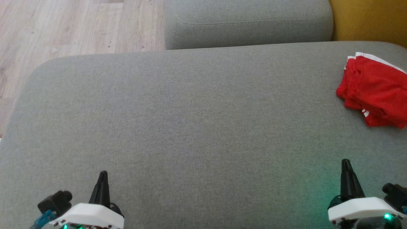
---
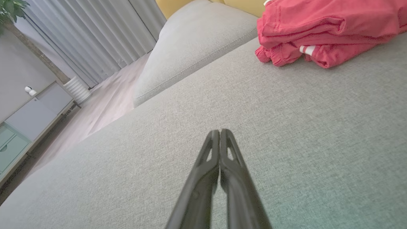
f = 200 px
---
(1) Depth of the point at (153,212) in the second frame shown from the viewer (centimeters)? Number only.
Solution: 20.0
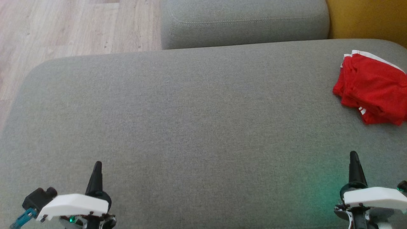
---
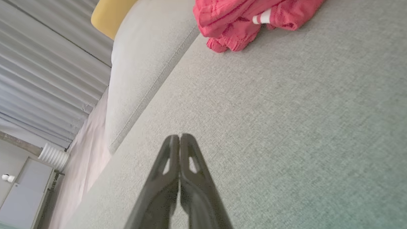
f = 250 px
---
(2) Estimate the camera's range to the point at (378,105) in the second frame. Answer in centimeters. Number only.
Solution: 15.7
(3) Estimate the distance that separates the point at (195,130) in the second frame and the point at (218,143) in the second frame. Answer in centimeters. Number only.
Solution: 17.0
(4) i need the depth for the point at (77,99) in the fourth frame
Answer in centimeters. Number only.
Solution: 382.4
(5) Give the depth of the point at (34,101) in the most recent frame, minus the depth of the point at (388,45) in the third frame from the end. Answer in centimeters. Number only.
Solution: 340.2
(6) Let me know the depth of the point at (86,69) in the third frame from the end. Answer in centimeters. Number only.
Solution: 394.0
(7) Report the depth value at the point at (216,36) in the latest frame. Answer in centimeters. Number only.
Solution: 26.4
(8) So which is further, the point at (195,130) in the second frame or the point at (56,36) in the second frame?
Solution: point at (56,36) in the second frame
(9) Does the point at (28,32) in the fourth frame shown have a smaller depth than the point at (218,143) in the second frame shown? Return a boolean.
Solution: False
